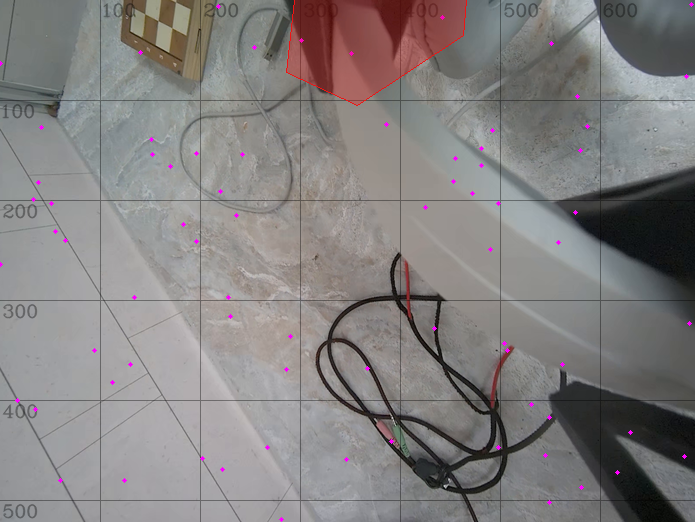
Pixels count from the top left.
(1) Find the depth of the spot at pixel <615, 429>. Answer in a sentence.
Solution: The z-distance from the camera to the spot at pixel <615, 429> is 82 millimetres.
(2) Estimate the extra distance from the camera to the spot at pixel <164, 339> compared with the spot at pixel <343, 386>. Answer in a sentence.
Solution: The depth of the spot at pixel <164, 339> minus the depth of the spot at pixel <343, 386> comes out to 107 millimetres.
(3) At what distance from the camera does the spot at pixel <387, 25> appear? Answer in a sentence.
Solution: From the lens, the spot at pixel <387, 25> is about 61 millimetres away.
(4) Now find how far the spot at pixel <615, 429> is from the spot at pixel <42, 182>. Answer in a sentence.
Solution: The spot at pixel <42, 182> and the spot at pixel <615, 429> are 736 millimetres apart.
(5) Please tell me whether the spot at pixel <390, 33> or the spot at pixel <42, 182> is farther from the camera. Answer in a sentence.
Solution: Of the pair the spot at pixel <390, 33> and the spot at pixel <42, 182>, the one farther out is the spot at pixel <42, 182>.
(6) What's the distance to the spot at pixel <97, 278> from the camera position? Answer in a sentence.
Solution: The image puts the spot at pixel <97, 278> at a depth of 479 millimetres.
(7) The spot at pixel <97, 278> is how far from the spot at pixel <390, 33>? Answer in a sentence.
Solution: In the real scene, the spot at pixel <390, 33> and the spot at pixel <97, 278> are separated by 589 millimetres, point to point.
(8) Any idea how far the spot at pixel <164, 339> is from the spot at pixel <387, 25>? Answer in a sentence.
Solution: The segment joining the spot at pixel <164, 339> and the spot at pixel <387, 25> has a length of 565 millimetres.
